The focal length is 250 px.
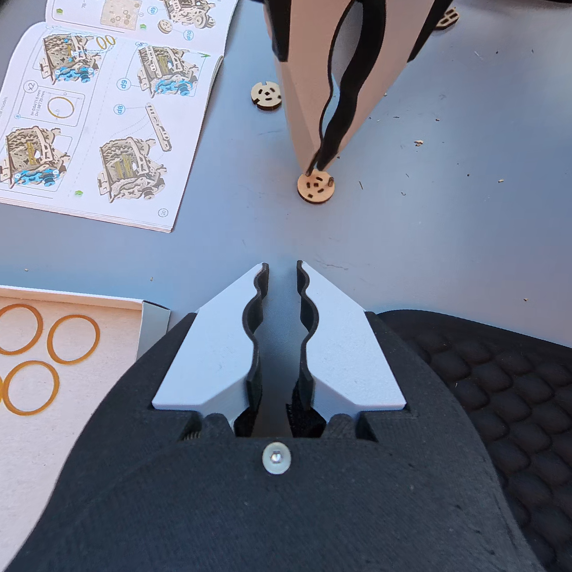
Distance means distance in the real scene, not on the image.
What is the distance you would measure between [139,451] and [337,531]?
1.73 inches

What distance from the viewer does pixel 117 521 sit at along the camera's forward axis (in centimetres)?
4.2

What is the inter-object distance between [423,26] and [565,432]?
20.4 cm

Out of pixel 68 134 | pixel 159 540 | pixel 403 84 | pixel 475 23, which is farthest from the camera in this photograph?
pixel 475 23

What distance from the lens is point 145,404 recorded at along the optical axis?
2.52 inches

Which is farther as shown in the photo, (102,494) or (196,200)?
(196,200)

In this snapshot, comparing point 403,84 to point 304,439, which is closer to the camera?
point 304,439

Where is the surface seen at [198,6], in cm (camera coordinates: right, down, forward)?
(-7.2, -22.8, 20.0)

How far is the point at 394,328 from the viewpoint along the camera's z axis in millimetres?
136

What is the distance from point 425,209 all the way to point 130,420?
0.646 feet

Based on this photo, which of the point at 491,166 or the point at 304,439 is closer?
the point at 304,439

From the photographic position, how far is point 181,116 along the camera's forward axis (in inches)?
6.98

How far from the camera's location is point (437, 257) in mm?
165

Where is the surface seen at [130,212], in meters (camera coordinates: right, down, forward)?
(-0.102, -0.048, 0.160)

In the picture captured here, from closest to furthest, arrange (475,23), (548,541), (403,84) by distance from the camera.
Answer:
1. (548,541)
2. (403,84)
3. (475,23)

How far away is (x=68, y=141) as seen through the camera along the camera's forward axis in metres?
0.169

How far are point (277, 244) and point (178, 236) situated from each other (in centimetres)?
6.4

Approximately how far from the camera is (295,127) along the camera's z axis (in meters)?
0.131

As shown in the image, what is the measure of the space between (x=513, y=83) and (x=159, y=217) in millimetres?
301

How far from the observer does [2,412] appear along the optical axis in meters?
0.128

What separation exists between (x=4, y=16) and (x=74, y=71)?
87 millimetres

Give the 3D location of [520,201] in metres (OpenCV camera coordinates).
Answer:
(0.169, -0.061, 0.179)

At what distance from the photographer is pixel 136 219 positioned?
159 mm
